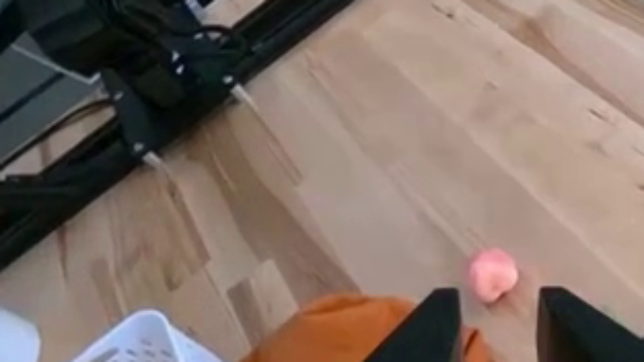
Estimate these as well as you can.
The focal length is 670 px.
Need depth of pixel (599, 192) from the camera.
42.1 centimeters from the camera.
Any idea how far pixel (412, 344) is from pixel (157, 350)?
roughly 38.8 centimeters
Compared with pixel (114, 7), is pixel (412, 344) farther from the camera? True or false?
false
What's the camera's distance to pixel (75, 140)?
The depth is 79.3 centimeters.
